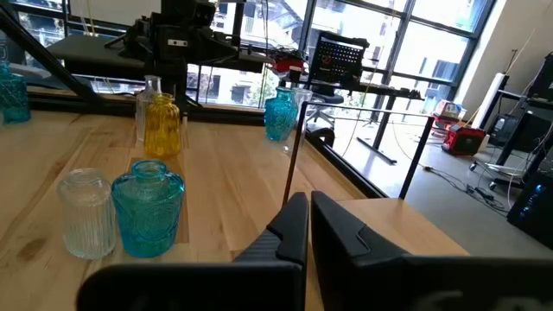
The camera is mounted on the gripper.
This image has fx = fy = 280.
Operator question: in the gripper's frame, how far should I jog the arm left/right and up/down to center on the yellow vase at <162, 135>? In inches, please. Left: 8.8 in / down: 3.3 in
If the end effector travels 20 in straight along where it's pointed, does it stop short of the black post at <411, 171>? No
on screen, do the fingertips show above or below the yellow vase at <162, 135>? Below
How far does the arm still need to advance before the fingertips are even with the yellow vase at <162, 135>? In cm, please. Approximately 38.0 cm
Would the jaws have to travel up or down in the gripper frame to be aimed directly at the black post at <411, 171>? Down
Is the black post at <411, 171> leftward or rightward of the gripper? Right
